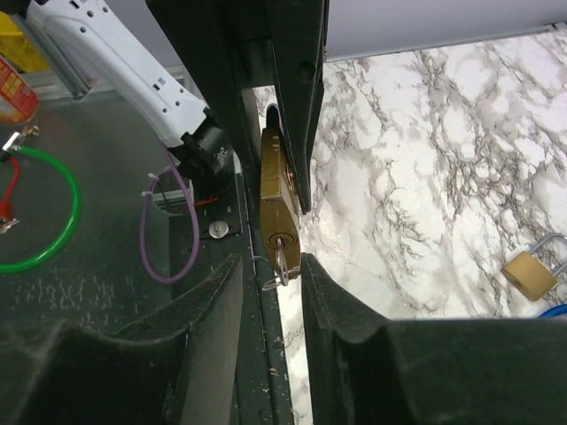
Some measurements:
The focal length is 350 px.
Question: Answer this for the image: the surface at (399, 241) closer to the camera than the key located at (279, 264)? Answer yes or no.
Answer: no

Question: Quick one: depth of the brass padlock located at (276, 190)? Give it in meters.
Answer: 0.146 m

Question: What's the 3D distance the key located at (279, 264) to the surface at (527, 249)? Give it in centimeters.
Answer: 49.5 cm

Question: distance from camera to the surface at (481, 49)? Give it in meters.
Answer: 0.685 m

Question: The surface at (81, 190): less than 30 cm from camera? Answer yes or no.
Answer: no

